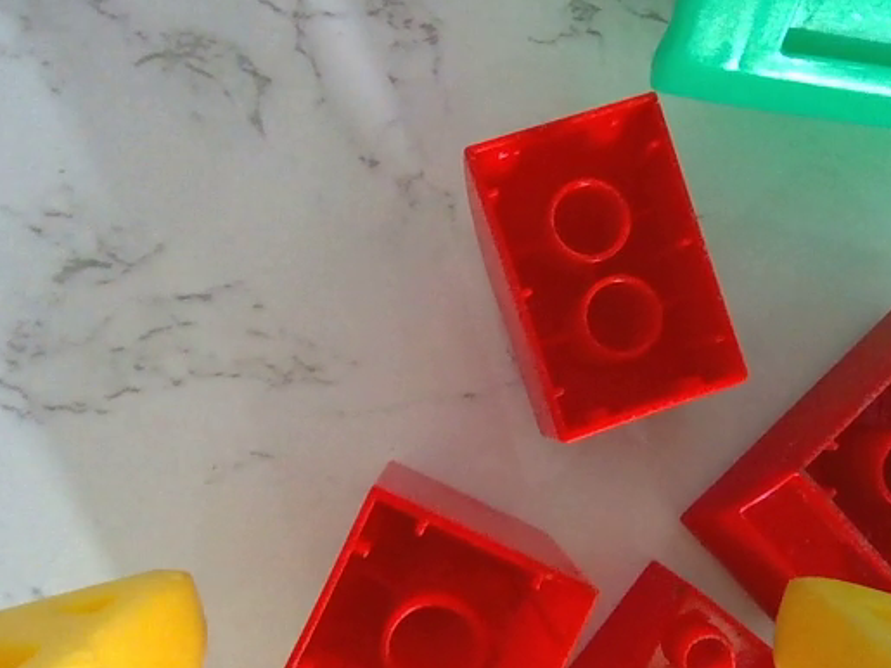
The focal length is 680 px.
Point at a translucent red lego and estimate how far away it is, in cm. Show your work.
Location: (601, 272)
Opposite edges: (552, 123), (647, 412)
Apparent span = sqrt((647 - 552)^2 + (412 - 123)^2) = 304 px
Real span ≈ 4.7 cm
Distance from the camera = focal length * real span / apparent span = 680 * 4.7 / 304 = 10.5 cm
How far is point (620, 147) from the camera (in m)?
0.11
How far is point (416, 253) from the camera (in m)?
0.13
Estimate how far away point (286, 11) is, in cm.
12.4
